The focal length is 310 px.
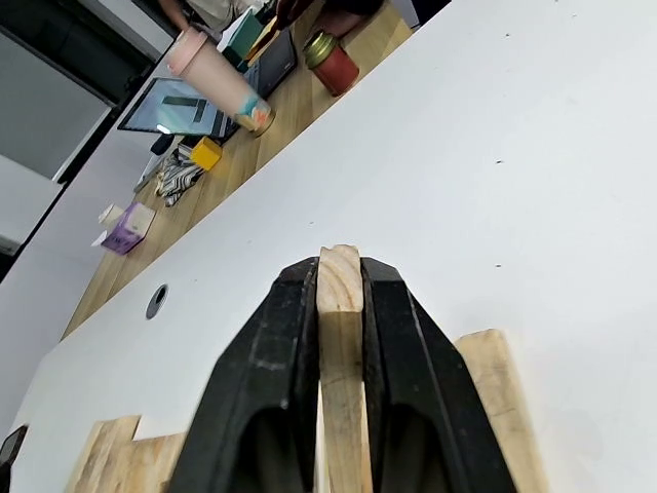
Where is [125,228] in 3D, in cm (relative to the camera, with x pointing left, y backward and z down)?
(55.5, -82.5, -7.2)

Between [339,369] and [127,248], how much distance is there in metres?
0.973

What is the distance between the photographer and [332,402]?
89mm

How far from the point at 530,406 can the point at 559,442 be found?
0.62 inches

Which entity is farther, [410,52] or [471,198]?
[410,52]

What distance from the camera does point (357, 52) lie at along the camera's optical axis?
1.582ft

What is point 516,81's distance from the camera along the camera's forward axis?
231 mm

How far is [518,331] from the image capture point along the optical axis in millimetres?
153

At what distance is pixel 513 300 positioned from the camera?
0.162m

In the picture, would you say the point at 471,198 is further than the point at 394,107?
No

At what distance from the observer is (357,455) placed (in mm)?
96

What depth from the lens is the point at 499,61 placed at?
0.252 m

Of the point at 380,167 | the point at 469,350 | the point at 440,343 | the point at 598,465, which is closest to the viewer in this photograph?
the point at 440,343

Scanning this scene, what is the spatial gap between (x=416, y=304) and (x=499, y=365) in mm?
102

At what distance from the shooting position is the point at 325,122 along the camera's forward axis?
1.315 ft

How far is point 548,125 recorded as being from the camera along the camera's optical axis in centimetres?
19.7

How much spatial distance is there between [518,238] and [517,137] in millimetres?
79

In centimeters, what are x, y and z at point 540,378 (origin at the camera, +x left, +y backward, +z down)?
(-9.1, -13.9, 5.4)

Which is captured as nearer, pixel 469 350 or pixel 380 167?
pixel 469 350

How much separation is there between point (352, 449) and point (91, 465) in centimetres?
43.7

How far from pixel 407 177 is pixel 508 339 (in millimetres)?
152

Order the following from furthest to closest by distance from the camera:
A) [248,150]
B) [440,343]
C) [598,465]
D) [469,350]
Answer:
[248,150], [469,350], [598,465], [440,343]

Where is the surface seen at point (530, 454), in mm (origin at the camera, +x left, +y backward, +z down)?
(-78, -124, 80)
